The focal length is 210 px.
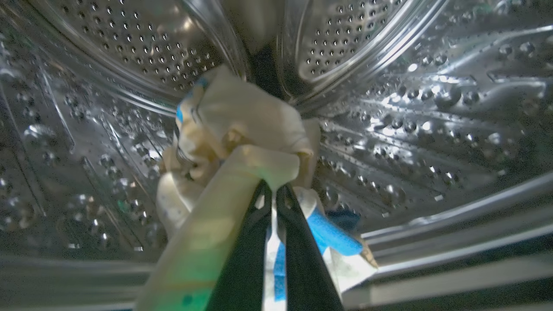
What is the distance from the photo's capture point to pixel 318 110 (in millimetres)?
324

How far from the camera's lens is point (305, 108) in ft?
1.104

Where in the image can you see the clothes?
(246, 117)

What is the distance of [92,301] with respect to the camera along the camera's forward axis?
0.117 meters

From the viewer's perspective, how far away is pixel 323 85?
13.20 inches

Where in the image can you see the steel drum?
(129, 42)
